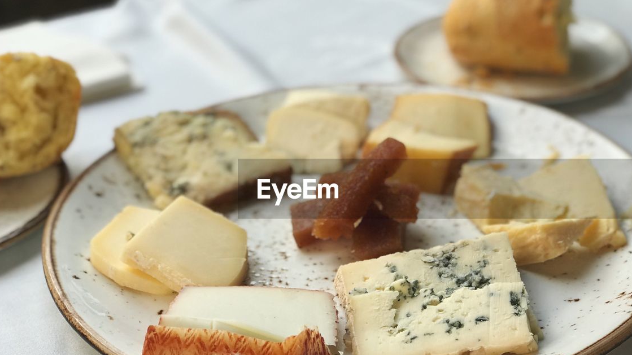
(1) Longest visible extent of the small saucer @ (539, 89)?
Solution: roughly 15 cm
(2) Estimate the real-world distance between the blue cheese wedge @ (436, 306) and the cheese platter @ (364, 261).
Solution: roughly 4 cm
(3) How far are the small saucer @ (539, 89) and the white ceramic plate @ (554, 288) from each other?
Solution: roughly 20 cm
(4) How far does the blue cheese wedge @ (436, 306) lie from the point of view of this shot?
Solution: roughly 47 cm
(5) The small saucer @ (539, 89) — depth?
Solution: roughly 67 cm
